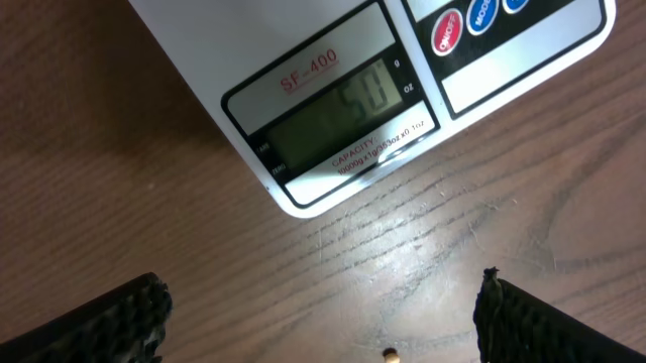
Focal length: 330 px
In this picture, how far from the camera is the spot at pixel x=539, y=74?
A: 5.1 inches B: 2.7 inches
A
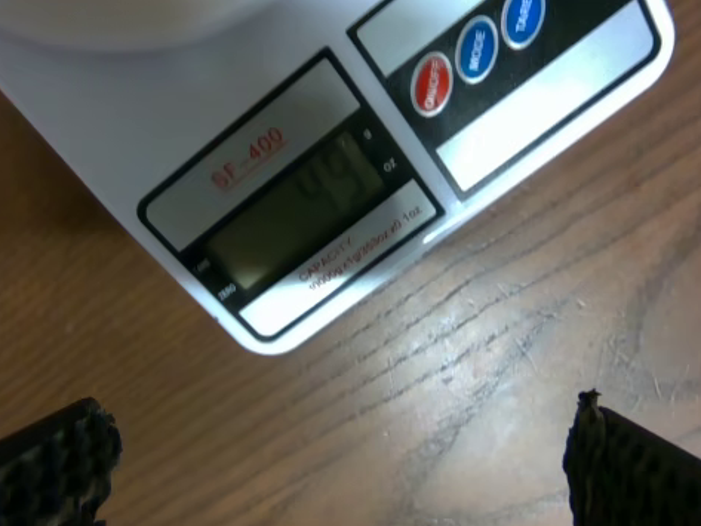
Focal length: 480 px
In this picture, how far from the camera is the spot at pixel x=226, y=211?
A: 5.3 inches B: 50.0 inches C: 23.6 inches D: 11.1 inches
A
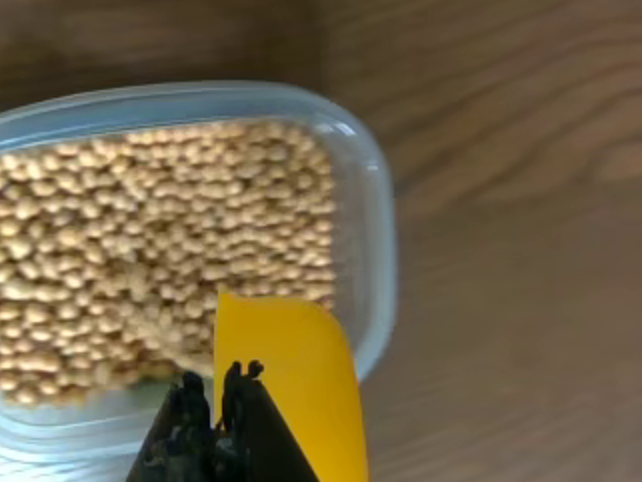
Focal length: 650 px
In this picture, how far from the camera is the spot at pixel x=243, y=79?
A: 19.4 inches B: 61.1 inches C: 34.4 inches D: 10.9 inches
D
